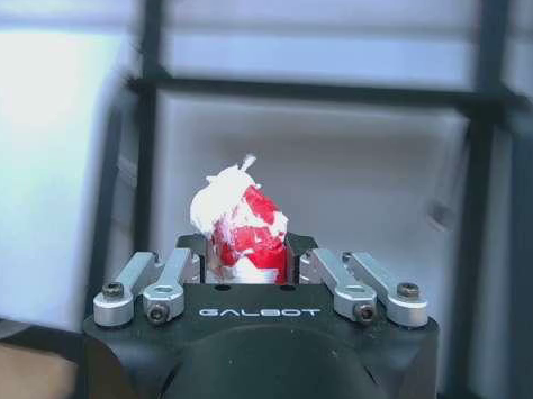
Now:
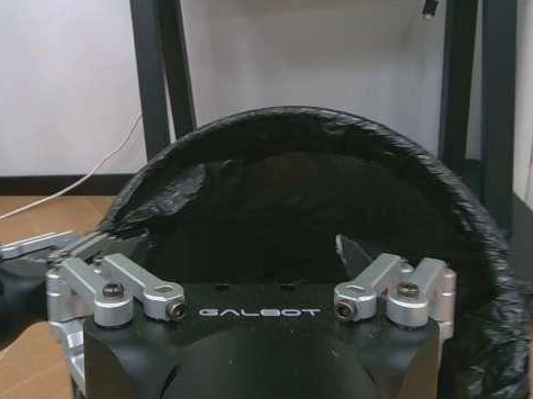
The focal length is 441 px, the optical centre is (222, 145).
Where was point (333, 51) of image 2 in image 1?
[324, 234]
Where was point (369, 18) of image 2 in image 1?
[368, 206]
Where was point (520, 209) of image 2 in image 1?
out of view
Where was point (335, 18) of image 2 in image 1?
[330, 199]
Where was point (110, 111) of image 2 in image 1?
[63, 253]
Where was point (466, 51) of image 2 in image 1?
[477, 270]
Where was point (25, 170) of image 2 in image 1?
out of view
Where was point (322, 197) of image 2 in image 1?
out of view
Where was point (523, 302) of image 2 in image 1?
out of view
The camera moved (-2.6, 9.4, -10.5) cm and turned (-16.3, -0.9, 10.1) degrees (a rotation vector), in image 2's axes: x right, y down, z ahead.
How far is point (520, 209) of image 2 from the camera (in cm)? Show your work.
Match in image 1: out of view, so can't triangulate
Depth by eye ≈ 71.8 cm
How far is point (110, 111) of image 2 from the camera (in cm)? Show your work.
Match in image 1: (63, 253)
Lens distortion: small
Without the rotation = (63, 253) rotated by (16.3, 0.9, -10.1) degrees = (86, 150)
Parallax in y = 150 − 111 = 39 px
Pixels from centre = 150 − 145 = 5 px
Depth = (focal length × move down − pixels from centre × move ahead) / parallax = (441 × 9.4 − 5 × (-10.5)) / 39 = (4145.4 − (-52.5)) / 39 = 4197.9 / 39 = 107.6 cm
